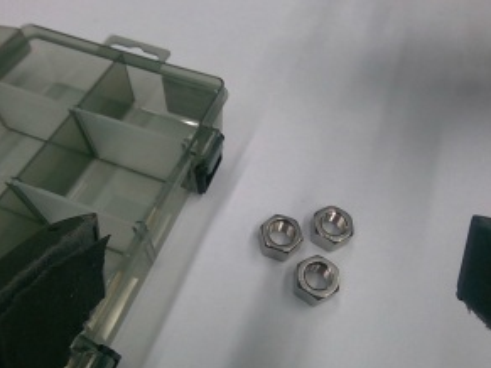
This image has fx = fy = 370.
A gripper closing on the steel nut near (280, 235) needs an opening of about 2.4 centimeters.
